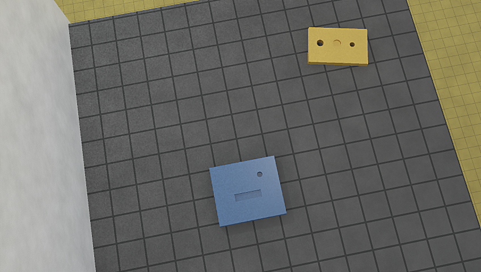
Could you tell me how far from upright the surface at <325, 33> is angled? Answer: 90 degrees
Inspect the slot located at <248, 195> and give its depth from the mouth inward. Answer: 0.2 inches
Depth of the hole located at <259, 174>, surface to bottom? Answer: 0.3 inches
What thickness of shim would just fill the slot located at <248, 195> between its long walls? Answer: 0.5 inches
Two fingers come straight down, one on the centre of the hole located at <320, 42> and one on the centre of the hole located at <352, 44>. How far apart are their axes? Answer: 2.4 inches
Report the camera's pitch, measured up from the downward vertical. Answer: 15 degrees
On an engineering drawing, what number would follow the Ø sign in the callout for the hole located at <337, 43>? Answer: 0.6 inches
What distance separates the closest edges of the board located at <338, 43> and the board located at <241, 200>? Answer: 7.8 inches
